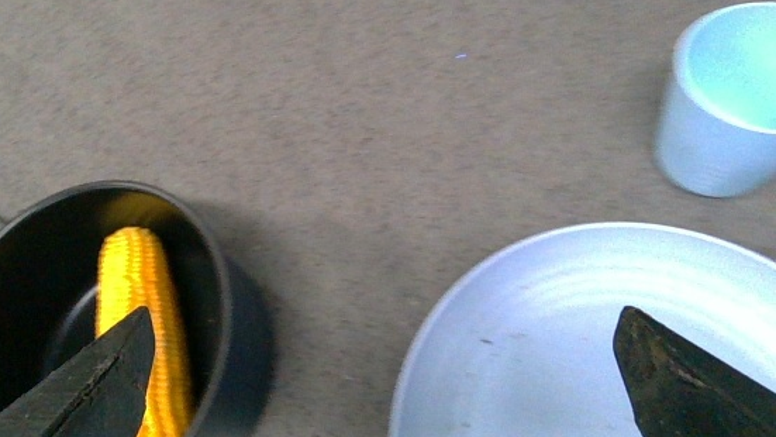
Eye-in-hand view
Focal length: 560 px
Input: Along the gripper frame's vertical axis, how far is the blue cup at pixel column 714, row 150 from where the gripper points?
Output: Down 0.046 metres.
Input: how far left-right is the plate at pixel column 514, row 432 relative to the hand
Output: Right 0.085 metres.
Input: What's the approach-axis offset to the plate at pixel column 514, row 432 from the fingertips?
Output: About 0.106 metres.
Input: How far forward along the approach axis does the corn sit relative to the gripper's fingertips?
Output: About 0.181 metres.
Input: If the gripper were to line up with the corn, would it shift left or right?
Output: Left.
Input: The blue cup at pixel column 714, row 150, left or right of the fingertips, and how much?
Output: Right 0.180 metres.
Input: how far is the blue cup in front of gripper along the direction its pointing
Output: About 0.170 metres.
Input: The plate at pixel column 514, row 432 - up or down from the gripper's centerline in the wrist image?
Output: Down.
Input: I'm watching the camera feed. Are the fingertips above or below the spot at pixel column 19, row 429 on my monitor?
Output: Above.
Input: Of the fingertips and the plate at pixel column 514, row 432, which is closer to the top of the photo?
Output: The fingertips.
